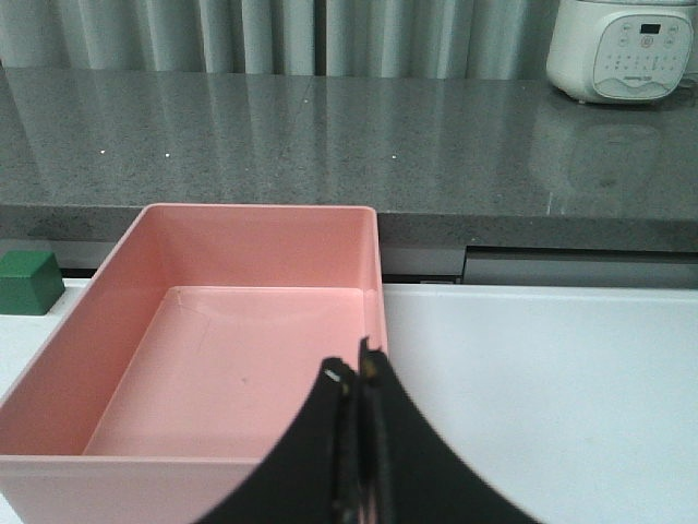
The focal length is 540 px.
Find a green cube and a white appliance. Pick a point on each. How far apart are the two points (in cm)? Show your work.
Green cube: pixel (33, 286), depth ≈ 54.7 cm
White appliance: pixel (618, 51), depth ≈ 87.7 cm
Offset in the image plane ≈ 83.8 cm
Depth offset = 87.7 - 54.7 = 33.0 cm
Distance = √(offset in the image plane² + depth offset²) = √(83.8² + 33.0²) = 90.1 cm
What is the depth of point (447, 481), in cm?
6.9
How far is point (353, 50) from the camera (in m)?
1.132
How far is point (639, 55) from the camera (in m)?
0.877
